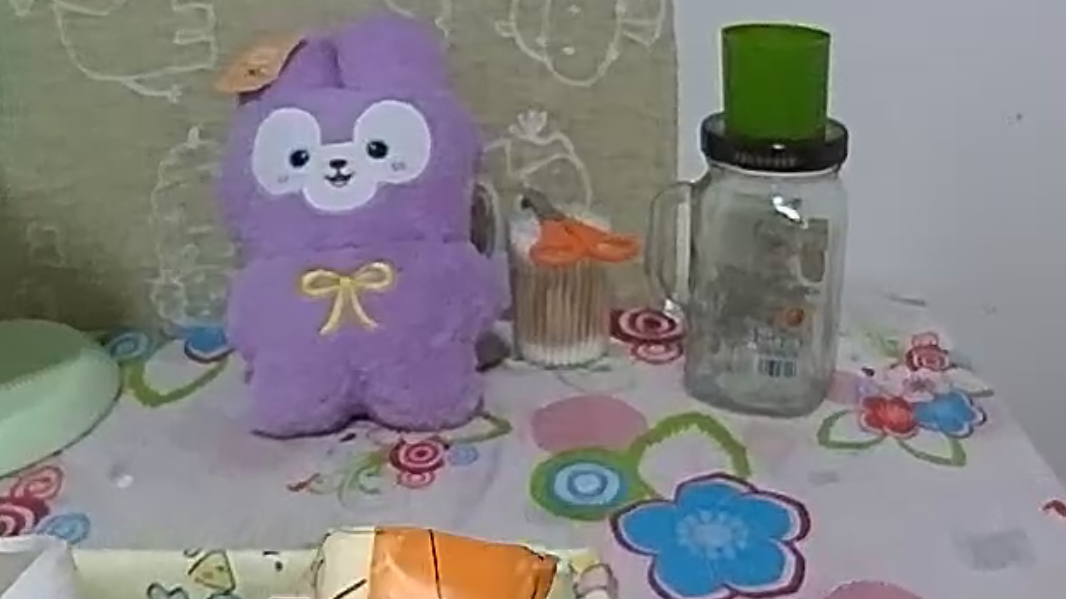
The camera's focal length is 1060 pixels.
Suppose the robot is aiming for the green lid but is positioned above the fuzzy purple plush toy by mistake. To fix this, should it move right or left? right
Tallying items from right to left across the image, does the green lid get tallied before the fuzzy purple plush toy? yes
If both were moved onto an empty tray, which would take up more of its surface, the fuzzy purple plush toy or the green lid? the fuzzy purple plush toy
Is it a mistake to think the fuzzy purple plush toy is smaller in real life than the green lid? yes
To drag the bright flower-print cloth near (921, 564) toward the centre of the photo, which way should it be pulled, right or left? left
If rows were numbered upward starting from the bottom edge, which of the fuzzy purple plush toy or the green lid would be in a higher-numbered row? the green lid
